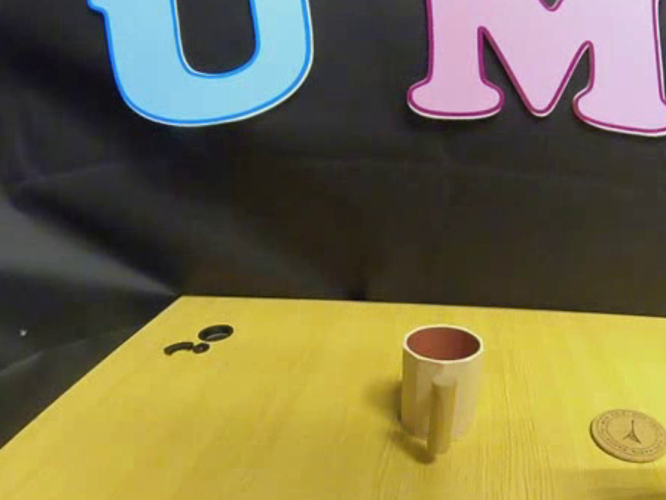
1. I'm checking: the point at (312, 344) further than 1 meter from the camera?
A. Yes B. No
B
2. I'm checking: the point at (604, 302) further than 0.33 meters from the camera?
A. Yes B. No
A
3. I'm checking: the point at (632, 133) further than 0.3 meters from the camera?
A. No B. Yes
B
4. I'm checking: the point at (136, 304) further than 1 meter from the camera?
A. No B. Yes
A
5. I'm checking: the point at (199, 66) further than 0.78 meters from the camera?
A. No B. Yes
A
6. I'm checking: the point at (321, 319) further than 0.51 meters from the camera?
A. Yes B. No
A
